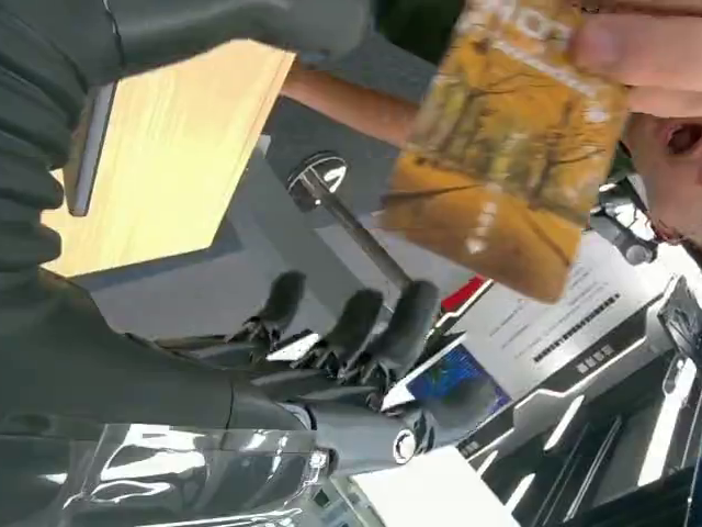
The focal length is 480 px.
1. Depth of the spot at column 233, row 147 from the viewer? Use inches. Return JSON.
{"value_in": 24}
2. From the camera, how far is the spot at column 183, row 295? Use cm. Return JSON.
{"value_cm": 225}
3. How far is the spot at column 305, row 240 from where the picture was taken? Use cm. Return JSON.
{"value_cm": 160}
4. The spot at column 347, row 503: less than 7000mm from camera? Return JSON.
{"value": true}
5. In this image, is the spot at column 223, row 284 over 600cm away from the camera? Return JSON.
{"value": false}
